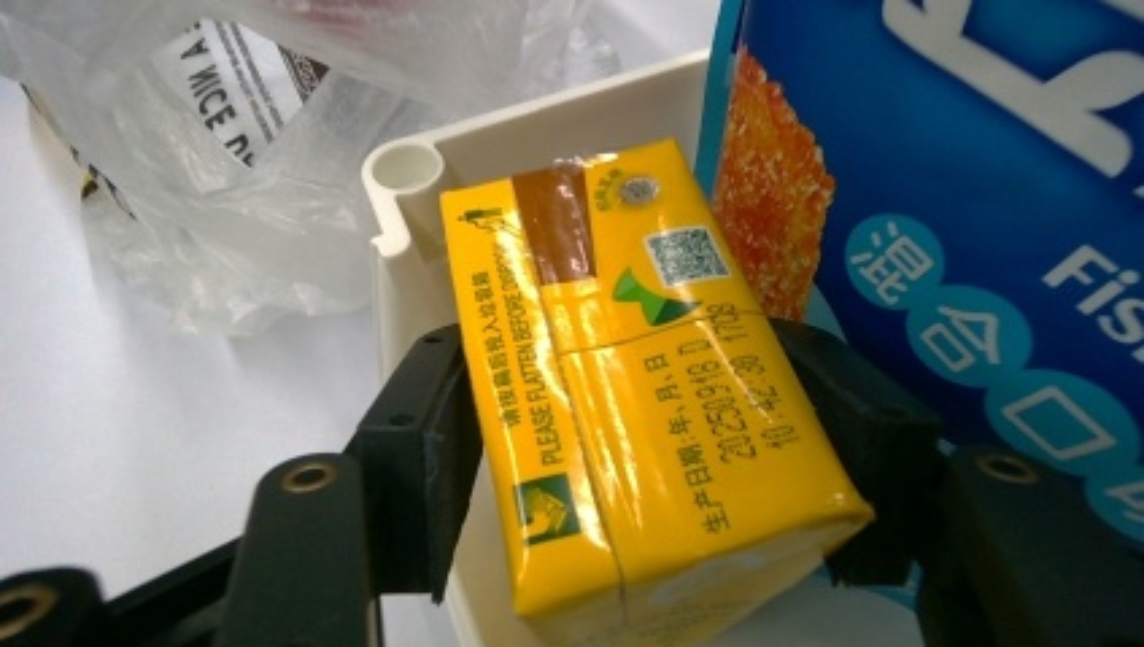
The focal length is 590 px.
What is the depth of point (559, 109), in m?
0.150
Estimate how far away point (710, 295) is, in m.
0.079
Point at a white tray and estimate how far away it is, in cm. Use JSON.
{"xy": [640, 106], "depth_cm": 16.1}
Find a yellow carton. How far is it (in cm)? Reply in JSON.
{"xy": [678, 497], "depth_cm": 6.6}
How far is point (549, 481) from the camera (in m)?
0.068
